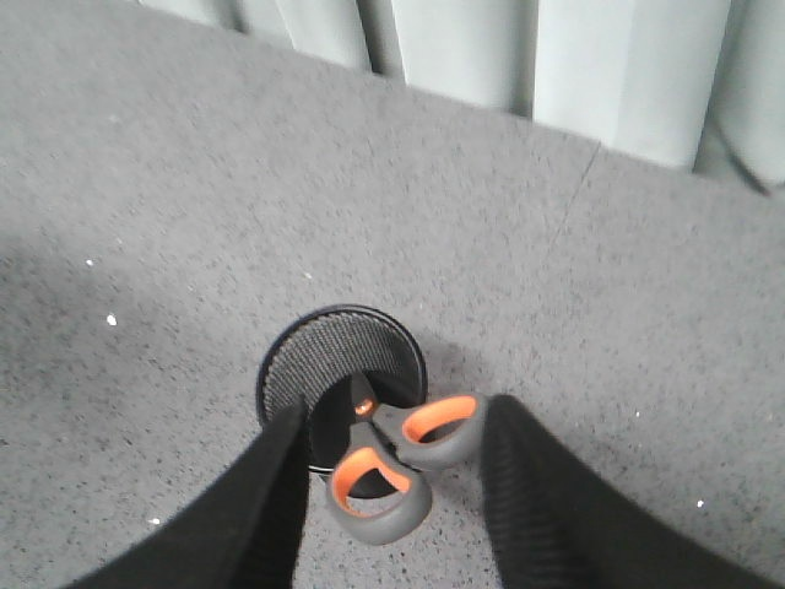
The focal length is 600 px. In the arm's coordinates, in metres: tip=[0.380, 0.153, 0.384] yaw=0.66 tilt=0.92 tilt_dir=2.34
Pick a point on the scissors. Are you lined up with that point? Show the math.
Scissors: at (388, 444)
Spot straight below the gripper: (468, 581)
Gap right in the picture ≈ -0.025 m
Gap up in the picture ≈ 0.044 m
Picture right, in the arm's axes = (cos(yaw), sin(yaw)) = (cos(0.66), sin(0.66)) = (0.790, 0.613)
Picture up, in the arm's axes = (-sin(yaw), cos(yaw)) = (-0.613, 0.790)
Move = gap right × picture right + gap up × picture up = -0.025 × (0.790, 0.613) + 0.044 × (-0.613, 0.790) = (-0.047, 0.019) m
Goal = tip + move = (0.380, 0.153) + (-0.047, 0.019) = (0.333, 0.172) m
Length of the move = √((-0.047)² + 0.019²) = 0.051 m
Lined up (within 0.02 m)? 0.051 ≥ 0.02, so no
